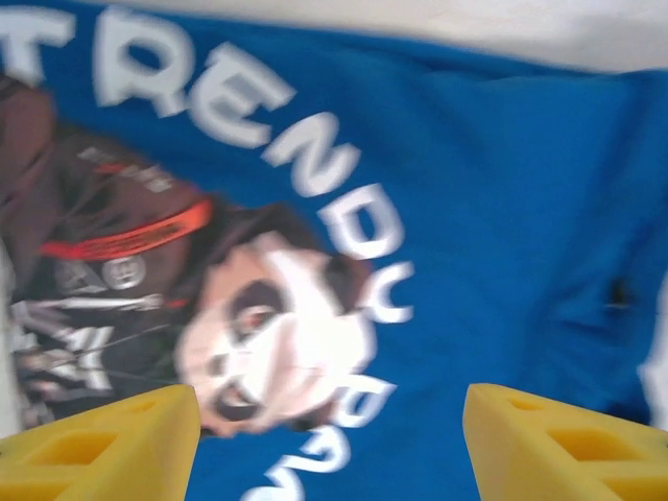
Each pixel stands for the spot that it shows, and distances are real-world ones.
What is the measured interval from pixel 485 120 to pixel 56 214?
177 mm

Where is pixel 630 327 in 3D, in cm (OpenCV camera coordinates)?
(17.1, 4.2, 22.8)

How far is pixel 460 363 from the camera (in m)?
0.208

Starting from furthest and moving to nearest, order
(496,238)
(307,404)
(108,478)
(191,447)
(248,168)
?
(496,238) > (307,404) > (248,168) > (191,447) > (108,478)

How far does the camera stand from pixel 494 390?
3.26 inches

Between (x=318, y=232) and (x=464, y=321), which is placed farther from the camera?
(x=464, y=321)

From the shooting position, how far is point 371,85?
163mm

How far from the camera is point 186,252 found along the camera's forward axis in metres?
0.152

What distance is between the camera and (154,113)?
14.6 cm

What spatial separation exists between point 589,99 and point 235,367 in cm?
19.7

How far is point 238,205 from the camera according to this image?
0.154 meters

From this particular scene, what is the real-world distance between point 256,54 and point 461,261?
0.128 meters

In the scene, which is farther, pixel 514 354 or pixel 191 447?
pixel 514 354

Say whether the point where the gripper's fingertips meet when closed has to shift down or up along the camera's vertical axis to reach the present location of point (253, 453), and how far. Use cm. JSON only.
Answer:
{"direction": "down", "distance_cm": 5.3}

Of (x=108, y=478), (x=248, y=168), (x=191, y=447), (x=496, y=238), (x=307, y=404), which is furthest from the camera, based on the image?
(x=496, y=238)

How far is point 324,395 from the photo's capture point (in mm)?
178

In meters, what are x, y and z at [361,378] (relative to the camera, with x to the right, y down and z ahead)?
(0.015, 0.057, 0.184)

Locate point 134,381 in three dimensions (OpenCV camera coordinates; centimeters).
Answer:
(-7.5, 5.0, 15.7)

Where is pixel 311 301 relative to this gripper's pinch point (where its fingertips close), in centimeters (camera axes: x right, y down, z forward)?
(-0.7, -1.5, 7.3)

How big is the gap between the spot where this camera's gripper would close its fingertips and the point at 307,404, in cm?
9.0

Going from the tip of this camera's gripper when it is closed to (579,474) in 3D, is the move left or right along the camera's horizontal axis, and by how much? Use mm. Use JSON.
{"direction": "right", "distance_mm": 34}

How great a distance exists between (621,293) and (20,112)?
0.943 ft

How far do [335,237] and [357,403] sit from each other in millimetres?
79

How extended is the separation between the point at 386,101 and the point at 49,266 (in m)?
0.143

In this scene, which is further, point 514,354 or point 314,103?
point 514,354

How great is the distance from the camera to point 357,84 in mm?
161

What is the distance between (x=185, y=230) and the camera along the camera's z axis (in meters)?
0.152
